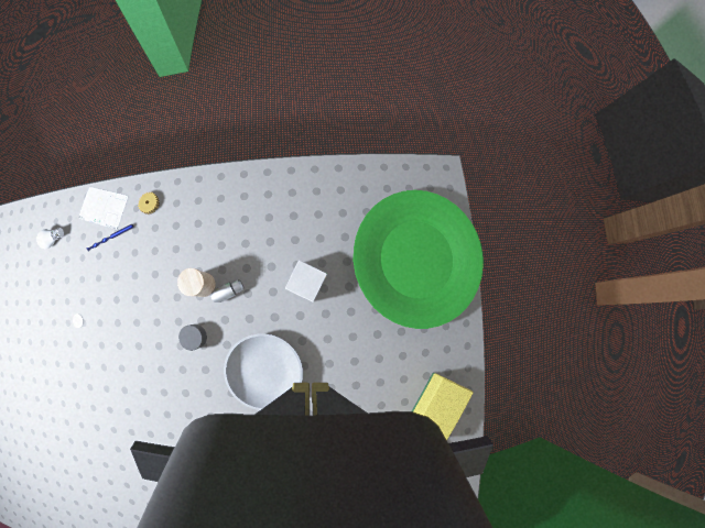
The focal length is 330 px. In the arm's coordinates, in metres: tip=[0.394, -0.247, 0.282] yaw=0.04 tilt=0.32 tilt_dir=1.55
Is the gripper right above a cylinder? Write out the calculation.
Cylinder: pixel (195, 283)
Going straight down, the gripper lands at: (305, 334)
Error right in the picture ≈ -0.133 m
Error up in the picture ≈ 0.064 m
Picture right, in the arm's axes = (cos(yaw), sin(yaw)) = (cos(0.04), sin(0.04)) = (0.999, 0.040)
Picture up, in the arm's axes = (-sin(yaw), cos(yaw)) = (-0.040, 0.999)
Move = error right × picture right + error up × picture up = -0.133 × (0.999, 0.040) + 0.064 × (-0.040, 0.999) = (-0.135, 0.059) m
Goal = tip + move = (0.394, -0.247) + (-0.135, 0.059) = (0.259, -0.188) m
Length of the move = √((-0.135)² + 0.059²) = 0.147 m
Lined up (within 0.02 m)? 0.147 ≥ 0.02, so no
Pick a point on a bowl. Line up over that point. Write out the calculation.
Bowl: pixel (261, 370)
Going straight down, the gripper lands at: (305, 334)
Error right in the picture ≈ -0.059 m
Error up in the picture ≈ -0.049 m
Picture right, in the arm's axes = (cos(yaw), sin(yaw)) = (cos(0.04), sin(0.04)) = (0.999, 0.040)
Picture up, in the arm's axes = (-sin(yaw), cos(yaw)) = (-0.040, 0.999)
Move = error right × picture right + error up × picture up = -0.059 × (0.999, 0.040) + (-0.049) × (-0.040, 0.999) = (-0.057, -0.051) m
Goal = tip + move = (0.394, -0.247) + (-0.057, -0.051) = (0.337, -0.298) m
Length of the move = √((-0.057)² + (-0.051)²) = 0.076 m
Lined up already (within 0.02 m)? 0.076 ≥ 0.02, so no
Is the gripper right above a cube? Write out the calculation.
Cube: pixel (305, 281)
Going straight down, the gripper lands at: (305, 334)
Error right in the picture ≈ 0.001 m
Error up in the picture ≈ 0.069 m
Picture right, in the arm's axes = (cos(yaw), sin(yaw)) = (cos(0.04), sin(0.04)) = (0.999, 0.040)
Picture up, in the arm's axes = (-sin(yaw), cos(yaw)) = (-0.040, 0.999)
Move = error right × picture right + error up × picture up = 0.001 × (0.999, 0.040) + 0.069 × (-0.040, 0.999) = (-0.002, 0.069) m
Goal = tip + move = (0.394, -0.247) + (-0.002, 0.069) = (0.392, -0.178) m
Length of the move = √((-0.002)² + 0.069²) = 0.069 m
Lined up (within 0.02 m)? 0.069 ≥ 0.02, so no
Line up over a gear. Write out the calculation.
Gear: pixel (149, 202)
Going straight down, the gripper lands at: (305, 334)
Error right in the picture ≈ -0.228 m
Error up in the picture ≈ 0.182 m
Picture right, in the arm's axes = (cos(yaw), sin(yaw)) = (cos(0.04), sin(0.04)) = (0.999, 0.040)
Picture up, in the arm's axes = (-sin(yaw), cos(yaw)) = (-0.040, 0.999)
Move = error right × picture right + error up × picture up = -0.228 × (0.999, 0.040) + 0.182 × (-0.040, 0.999) = (-0.235, 0.173) m
Goal = tip + move = (0.394, -0.247) + (-0.235, 0.173) = (0.159, -0.074) m
Length of the move = √((-0.235)² + 0.173²) = 0.292 m
Lined up already (within 0.02 m)? 0.292 ≥ 0.02, so no
